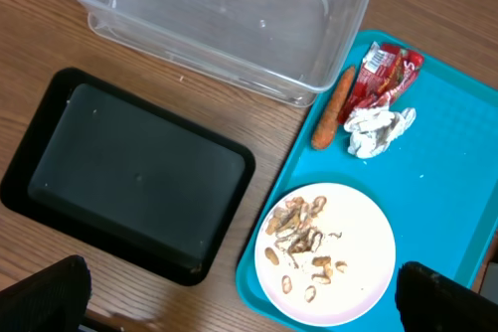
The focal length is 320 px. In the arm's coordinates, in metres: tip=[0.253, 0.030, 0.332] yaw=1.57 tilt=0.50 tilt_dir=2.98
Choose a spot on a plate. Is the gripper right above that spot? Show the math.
Plate: pixel (353, 218)
Going straight down, the gripper lands at: (221, 193)
Offset right in the picture: about 0.176 m
Offset up in the picture: about -0.031 m
Picture right, in the arm's axes = (cos(yaw), sin(yaw)) = (cos(1.57), sin(1.57)) = (0.001, 1.000)
Picture up, in the arm's axes = (-sin(yaw), cos(yaw)) = (-1.000, 0.001)
Move = offset right * picture right + offset up * picture up = 0.176 * (0.001, 1.000) + (-0.031) * (-1.000, 0.001) = (0.031, 0.176) m
Goal = tip + move = (0.253, 0.030) + (0.031, 0.176) = (0.284, 0.206) m
Length of the move = sqrt(0.031^2 + 0.176^2) = 0.179 m
Lined up (within 0.02 m)? 0.179 >= 0.02, so no
